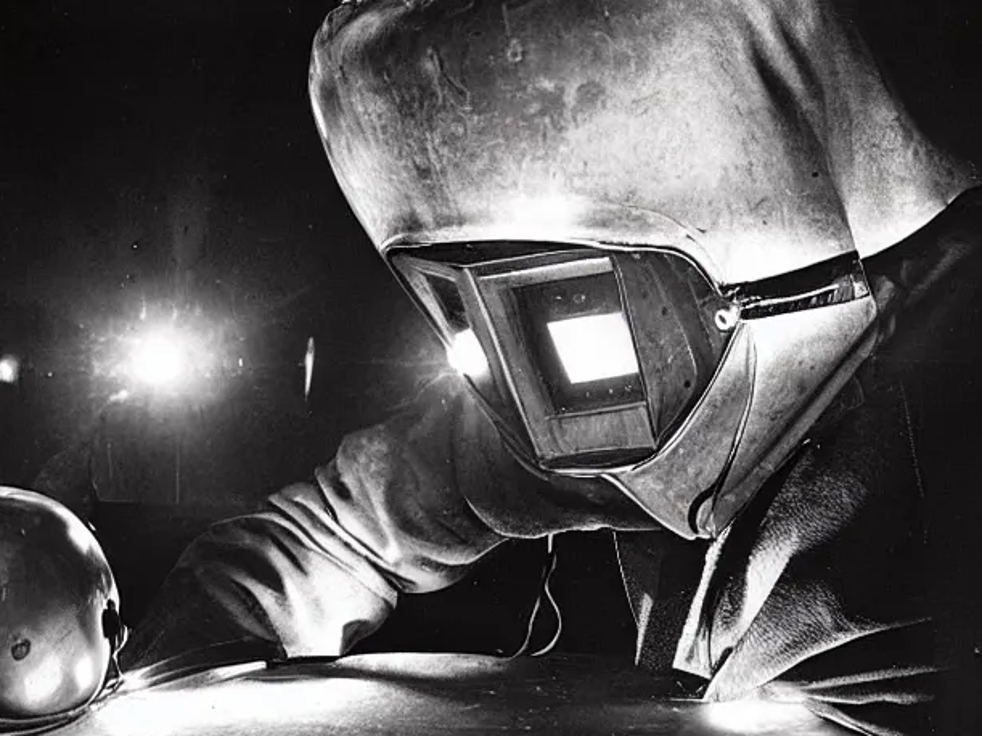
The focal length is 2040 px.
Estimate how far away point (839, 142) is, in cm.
146.0
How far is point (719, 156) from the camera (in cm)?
142.0
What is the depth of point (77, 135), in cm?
215.8
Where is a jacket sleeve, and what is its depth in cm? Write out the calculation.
Location: (364, 537)
Endpoints: (122, 658), (605, 484)
Apparent span = sqrt((605 - 122)^2 + (658 - 484)^2) = 513 px
Real span ≈ 45.9 cm
Distance = focal length * real span / apparent span = 2040 * 45.9 / 513 = 182.5 cm
